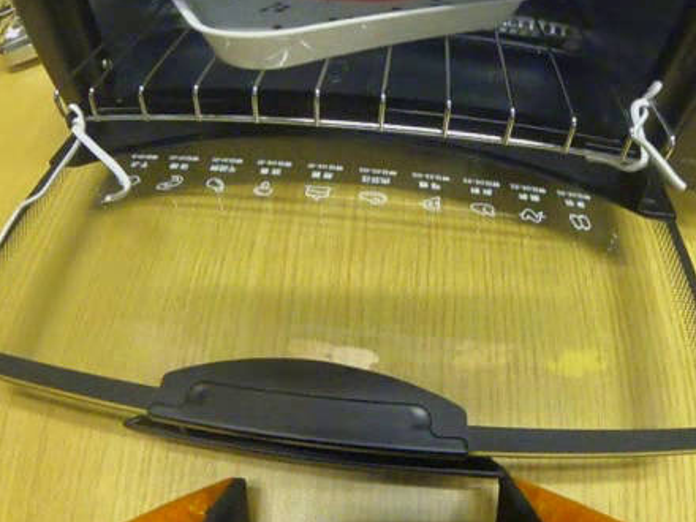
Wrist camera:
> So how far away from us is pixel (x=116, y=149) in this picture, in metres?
~0.196 m
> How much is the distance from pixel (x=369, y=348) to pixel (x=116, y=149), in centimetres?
~14.1 cm
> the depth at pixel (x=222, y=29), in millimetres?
~176 mm
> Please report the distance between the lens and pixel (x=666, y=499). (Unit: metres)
~0.126 m
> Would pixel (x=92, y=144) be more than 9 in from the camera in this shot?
No
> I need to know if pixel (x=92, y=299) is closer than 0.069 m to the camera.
No
